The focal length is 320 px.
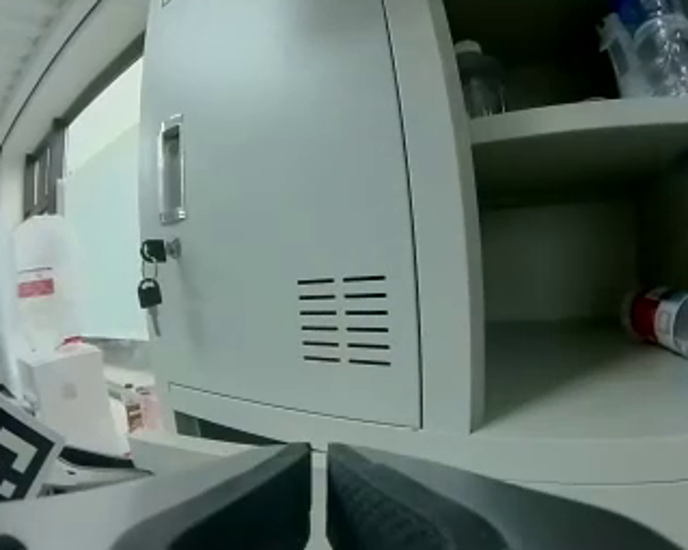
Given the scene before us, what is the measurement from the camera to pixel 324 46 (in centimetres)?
21.2

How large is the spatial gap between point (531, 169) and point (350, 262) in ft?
0.750

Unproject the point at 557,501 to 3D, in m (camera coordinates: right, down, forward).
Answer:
(0.049, 0.050, 0.058)

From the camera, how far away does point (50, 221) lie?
3.142 ft

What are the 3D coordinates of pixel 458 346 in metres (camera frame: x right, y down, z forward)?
(0.067, 0.041, 0.185)

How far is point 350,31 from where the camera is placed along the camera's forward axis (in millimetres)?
203

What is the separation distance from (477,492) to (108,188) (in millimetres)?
2337

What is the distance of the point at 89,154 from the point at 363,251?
106.01 inches

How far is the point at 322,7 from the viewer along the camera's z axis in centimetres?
21.1

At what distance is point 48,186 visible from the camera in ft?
7.086

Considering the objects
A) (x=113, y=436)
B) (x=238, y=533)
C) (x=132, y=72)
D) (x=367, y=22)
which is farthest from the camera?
(x=132, y=72)

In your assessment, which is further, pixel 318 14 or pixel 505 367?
pixel 505 367

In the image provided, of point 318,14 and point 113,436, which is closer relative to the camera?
point 318,14

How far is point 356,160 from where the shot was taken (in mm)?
207

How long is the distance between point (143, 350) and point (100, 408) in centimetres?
62.0

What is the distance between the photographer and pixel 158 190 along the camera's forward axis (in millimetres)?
298

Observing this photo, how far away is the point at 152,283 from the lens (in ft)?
0.861
